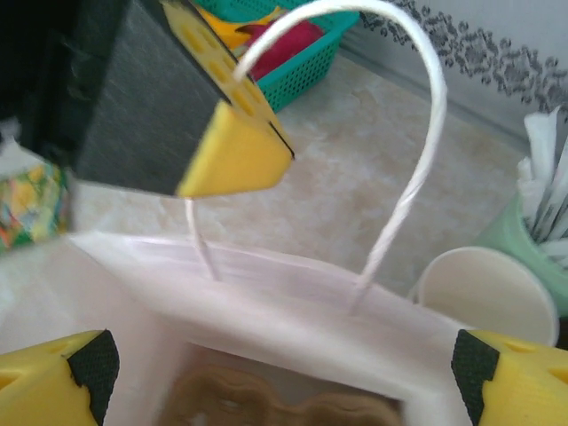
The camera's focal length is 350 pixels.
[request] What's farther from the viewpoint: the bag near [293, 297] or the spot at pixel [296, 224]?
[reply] The spot at pixel [296, 224].
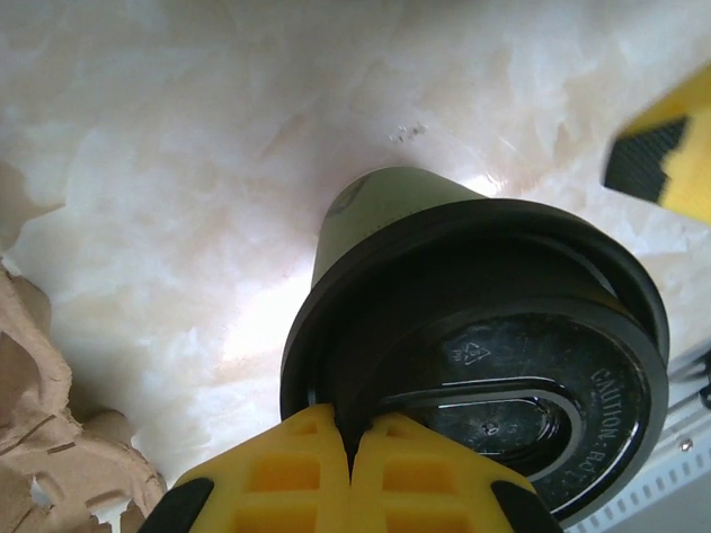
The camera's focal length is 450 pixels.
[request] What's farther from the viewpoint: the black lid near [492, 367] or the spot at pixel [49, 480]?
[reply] The spot at pixel [49, 480].
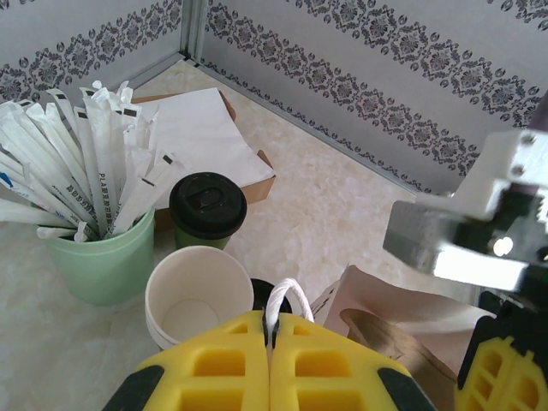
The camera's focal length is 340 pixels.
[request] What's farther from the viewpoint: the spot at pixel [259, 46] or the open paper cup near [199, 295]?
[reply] The spot at pixel [259, 46].
